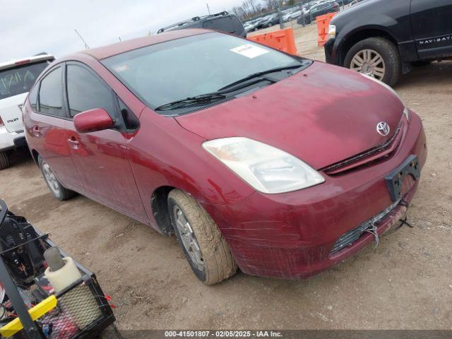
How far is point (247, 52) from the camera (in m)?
3.053
